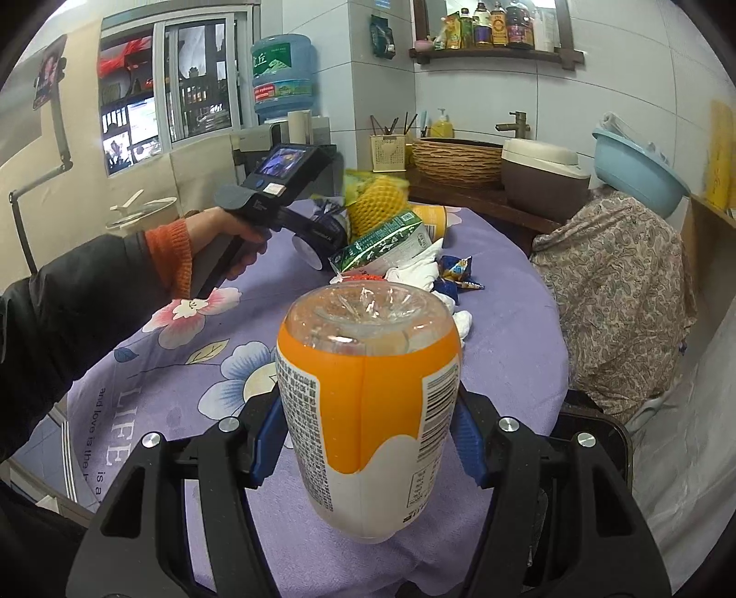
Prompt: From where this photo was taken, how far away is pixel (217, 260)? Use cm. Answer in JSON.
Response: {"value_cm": 26.8}

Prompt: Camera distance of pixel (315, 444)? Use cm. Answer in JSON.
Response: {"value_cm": 7.4}

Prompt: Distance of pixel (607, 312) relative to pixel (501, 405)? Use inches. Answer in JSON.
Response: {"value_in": 23.8}

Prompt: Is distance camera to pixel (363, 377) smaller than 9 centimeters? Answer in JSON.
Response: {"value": true}

